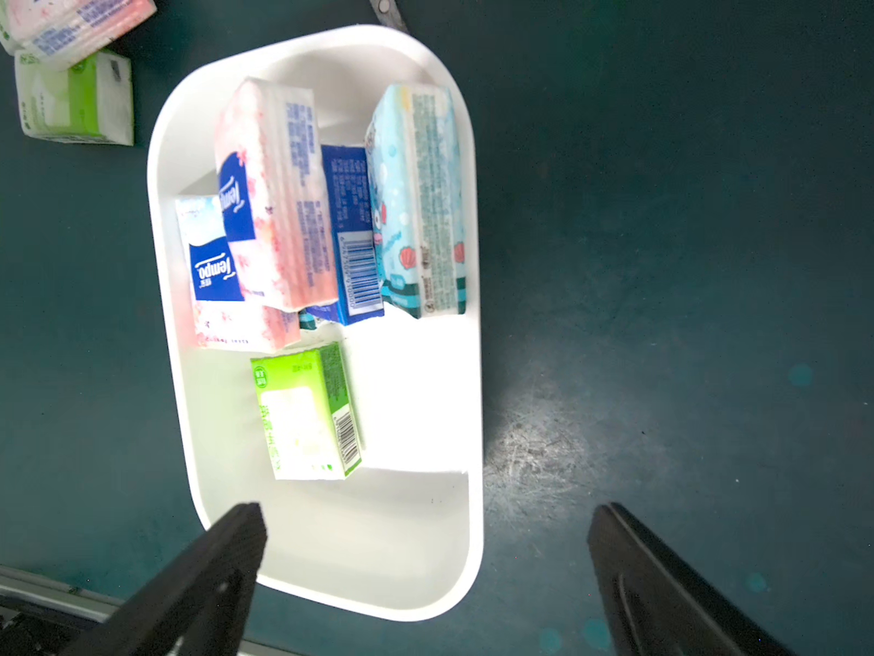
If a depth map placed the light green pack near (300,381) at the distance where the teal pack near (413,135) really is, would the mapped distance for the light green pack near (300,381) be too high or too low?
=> too low
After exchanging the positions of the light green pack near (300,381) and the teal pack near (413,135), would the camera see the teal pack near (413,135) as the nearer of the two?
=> no
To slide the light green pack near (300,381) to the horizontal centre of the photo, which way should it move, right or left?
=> right
